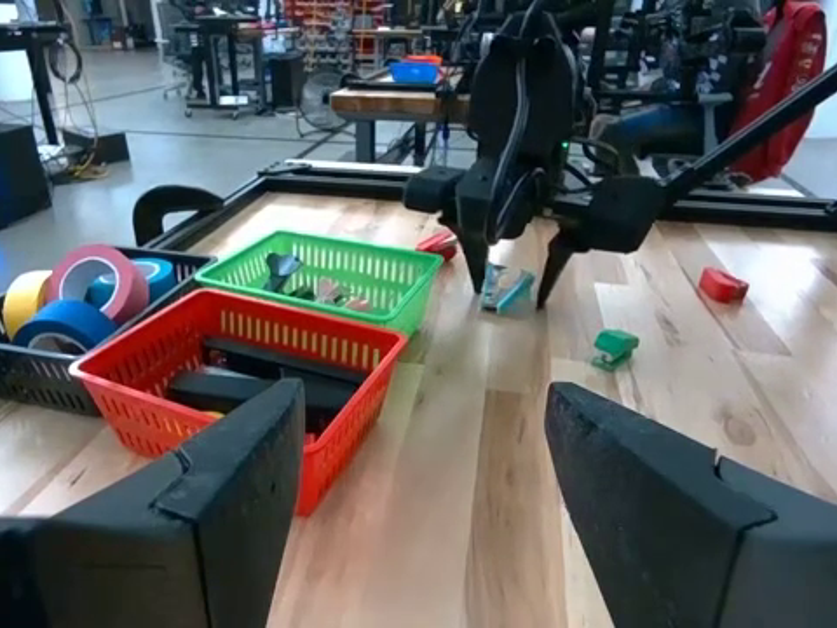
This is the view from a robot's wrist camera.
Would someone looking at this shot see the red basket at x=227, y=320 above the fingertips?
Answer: Yep.
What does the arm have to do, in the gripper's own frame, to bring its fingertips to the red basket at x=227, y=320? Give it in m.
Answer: Go 0.112 m left, 0.075 m down and 0.260 m forward.
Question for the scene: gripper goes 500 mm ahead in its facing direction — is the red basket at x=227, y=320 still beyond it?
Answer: Nope
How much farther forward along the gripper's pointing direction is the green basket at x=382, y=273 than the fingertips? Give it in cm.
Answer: 34.2 cm or so.
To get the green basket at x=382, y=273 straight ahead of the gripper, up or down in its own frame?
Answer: The gripper should go down.
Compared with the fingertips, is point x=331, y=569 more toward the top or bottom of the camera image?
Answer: Point x=331, y=569 is closer to the bottom edge than the fingertips.
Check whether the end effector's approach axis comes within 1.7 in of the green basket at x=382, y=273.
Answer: Nope
